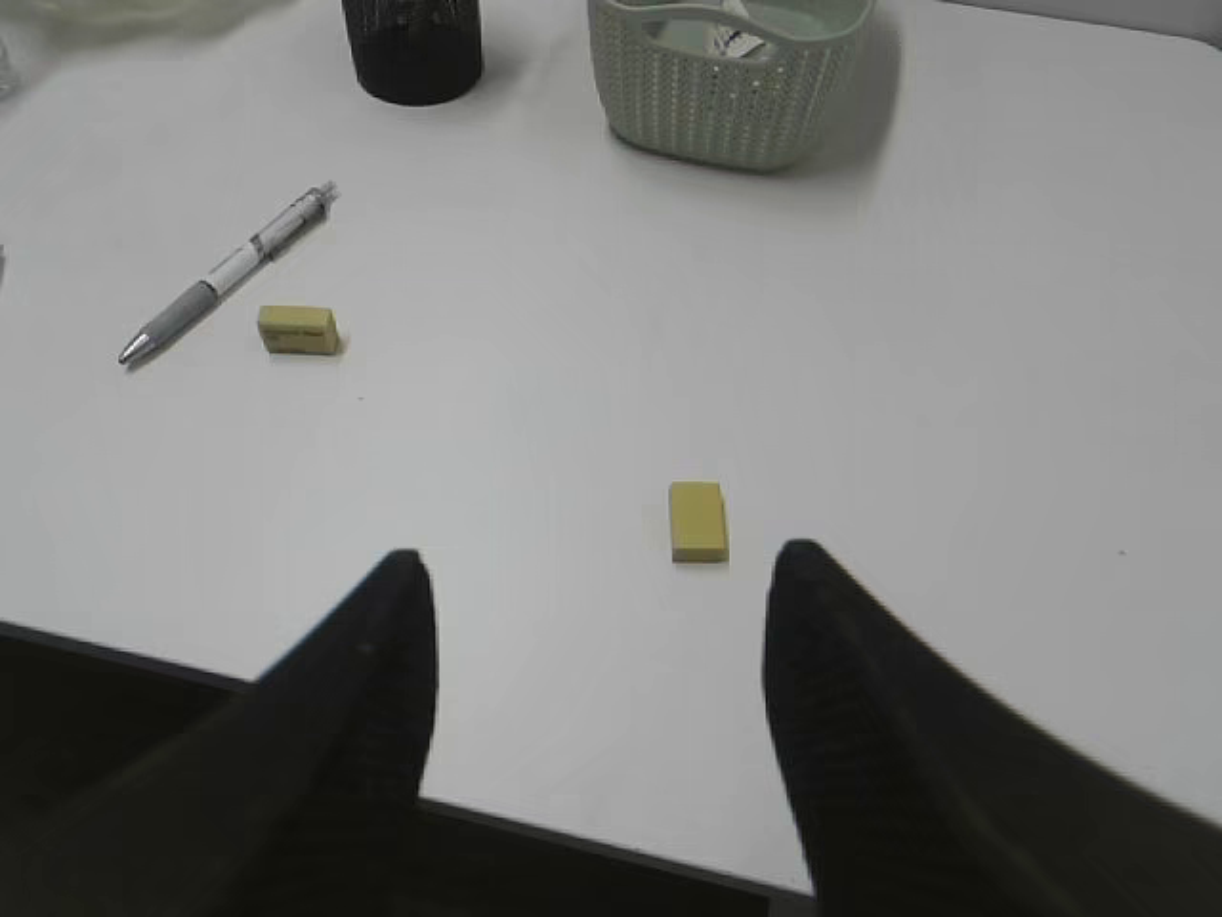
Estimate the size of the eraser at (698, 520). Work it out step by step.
Physical size ≈ 3.4 cm
Edges: (698, 482), (698, 562)
Size in pixels = 562 − 482 = 80 px
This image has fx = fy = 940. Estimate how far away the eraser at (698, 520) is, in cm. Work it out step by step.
Depth = focal length × physical size ÷ size in pixels = 940 × 3.4 ÷ 80 = 40.0 cm
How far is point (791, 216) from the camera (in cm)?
50.8
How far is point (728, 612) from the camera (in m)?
0.37
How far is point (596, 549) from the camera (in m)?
0.38
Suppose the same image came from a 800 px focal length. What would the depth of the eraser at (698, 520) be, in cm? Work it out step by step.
Depth = focal length × physical size ÷ size in pixels = 800 × 3.4 ÷ 80 = 34.0 cm
